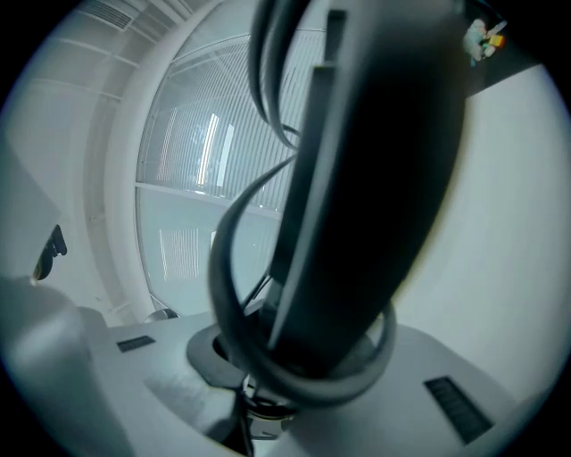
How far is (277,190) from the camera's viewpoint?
0.531 m

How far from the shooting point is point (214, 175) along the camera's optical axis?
573 mm

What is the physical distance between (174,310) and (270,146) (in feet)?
4.998

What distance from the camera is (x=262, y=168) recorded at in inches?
20.53

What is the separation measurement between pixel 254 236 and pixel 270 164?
31.7 centimetres

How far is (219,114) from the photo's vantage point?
499mm

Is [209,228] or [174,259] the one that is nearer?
[209,228]

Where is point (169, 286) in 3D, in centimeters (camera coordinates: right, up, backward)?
(-97.5, -48.0, -86.2)

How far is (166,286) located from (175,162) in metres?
1.002

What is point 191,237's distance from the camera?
0.684 m

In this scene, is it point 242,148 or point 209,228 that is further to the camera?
point 209,228

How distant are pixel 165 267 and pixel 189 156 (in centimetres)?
83.4

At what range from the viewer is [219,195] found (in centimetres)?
58.7

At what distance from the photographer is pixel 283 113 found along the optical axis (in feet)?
1.470

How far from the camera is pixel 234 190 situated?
1.868 feet

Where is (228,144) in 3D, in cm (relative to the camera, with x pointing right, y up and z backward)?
(-26.0, 38.7, -52.5)
